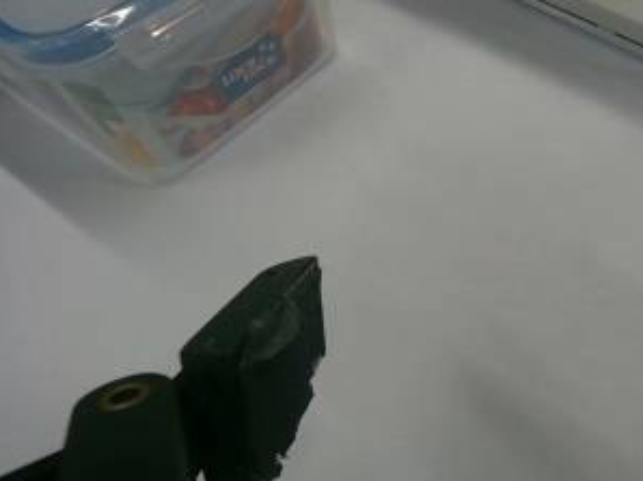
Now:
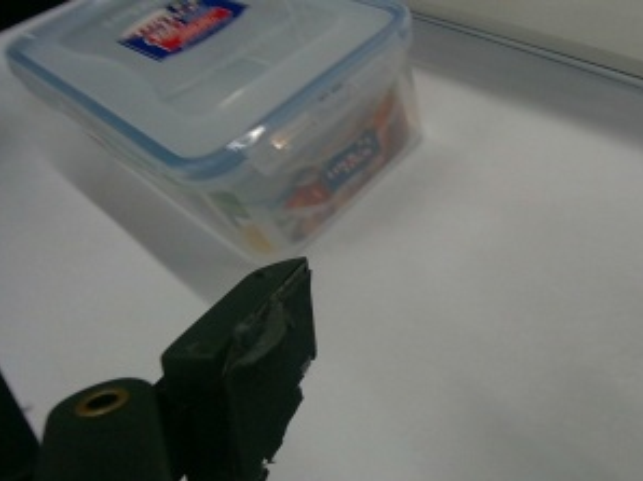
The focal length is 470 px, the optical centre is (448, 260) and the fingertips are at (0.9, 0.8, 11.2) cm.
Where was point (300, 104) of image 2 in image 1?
out of view
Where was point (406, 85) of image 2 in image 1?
out of view
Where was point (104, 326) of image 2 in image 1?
out of view
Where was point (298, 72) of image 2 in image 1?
out of view
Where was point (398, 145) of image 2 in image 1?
[308, 58]
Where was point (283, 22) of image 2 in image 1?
out of view
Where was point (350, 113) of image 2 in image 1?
[249, 7]
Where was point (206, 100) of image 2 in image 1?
out of view
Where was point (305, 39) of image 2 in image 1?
out of view
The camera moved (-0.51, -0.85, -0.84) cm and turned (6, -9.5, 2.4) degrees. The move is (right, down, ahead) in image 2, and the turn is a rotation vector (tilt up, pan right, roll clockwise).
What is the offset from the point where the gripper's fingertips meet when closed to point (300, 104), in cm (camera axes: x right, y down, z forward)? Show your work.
Match in image 1: out of view, so can't triangulate
Estimated depth ~ 17.2 cm
Right of the camera = (x - centre x) * depth / focal length = (300 - 448) * 17.2 / 470 = -5.4 cm
Down from the camera = (y - centre y) * depth / focal length = (104 - 260) * 17.2 / 470 = -5.7 cm
From the fingertips = (right, down, depth) - fingertips = (-5.4, -5.7, 17.2) - (0.9, 0.8, 11.2) = (-6.3, -6.5, 6.0) cm
If I closed now, would that point be between the fingertips? no
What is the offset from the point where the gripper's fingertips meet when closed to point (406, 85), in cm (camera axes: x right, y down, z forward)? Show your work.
Match in image 1: out of view, so can't triangulate
Estimated depth ~ 21.4 cm
Right of the camera = (x - centre x) * depth / focal length = (406 - 448) * 21.4 / 470 = -1.9 cm
Down from the camera = (y - centre y) * depth / focal length = (85 - 260) * 21.4 / 470 = -8.0 cm
From the fingertips = (right, down, depth) - fingertips = (-1.9, -8.0, 21.4) - (0.9, 0.8, 11.2) = (-2.8, -8.8, 10.2) cm
If I closed now, would that point be between the fingertips? no
